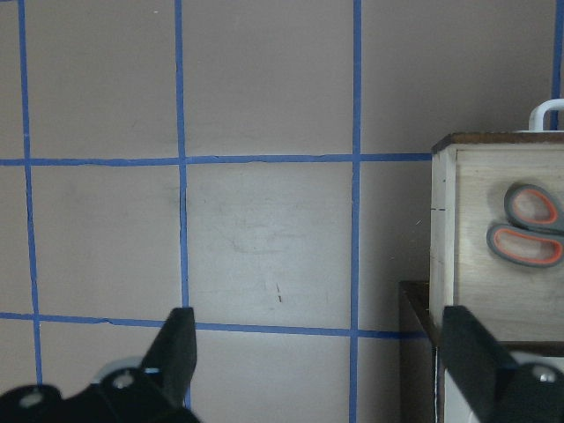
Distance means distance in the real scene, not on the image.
Question: Distance from the point at x=487, y=22 to the point at x=165, y=344?
Answer: 54.8 centimetres.

Question: Work out how far the point at x=520, y=263 is from the point at x=75, y=172.
Answer: 57.8 centimetres.

Question: How far is the point at x=447, y=229 located from the point at x=97, y=241?
Answer: 48.2 centimetres.

Question: Does the camera see the point at x=447, y=229 from a shorter distance than the point at x=487, y=22? Yes or no?
Answer: Yes.

